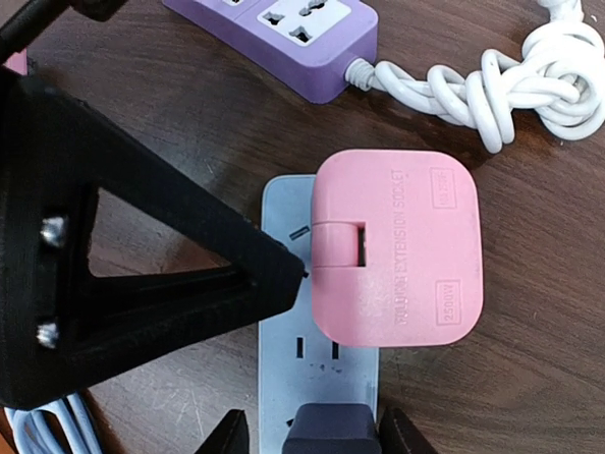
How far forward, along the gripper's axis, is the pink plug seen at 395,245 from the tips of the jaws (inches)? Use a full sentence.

The remaining forward travel before the fingers are even with the pink plug seen at 395,245 is 1.4 inches.

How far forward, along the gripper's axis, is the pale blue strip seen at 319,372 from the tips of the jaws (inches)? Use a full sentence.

The remaining forward travel before the fingers are even with the pale blue strip seen at 319,372 is 1.6 inches.

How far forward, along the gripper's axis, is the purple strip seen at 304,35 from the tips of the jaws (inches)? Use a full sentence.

The remaining forward travel before the fingers are even with the purple strip seen at 304,35 is 4.0 inches.

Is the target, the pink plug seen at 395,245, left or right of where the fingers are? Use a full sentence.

The lateral correction needed for the pink plug seen at 395,245 is to the right.

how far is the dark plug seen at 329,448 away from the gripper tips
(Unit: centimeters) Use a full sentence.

From the end effector fingertips to the dark plug seen at 329,448 it is 0.8 centimeters.

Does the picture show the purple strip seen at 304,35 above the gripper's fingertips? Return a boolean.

True.

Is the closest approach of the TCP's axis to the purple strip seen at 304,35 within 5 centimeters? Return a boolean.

False

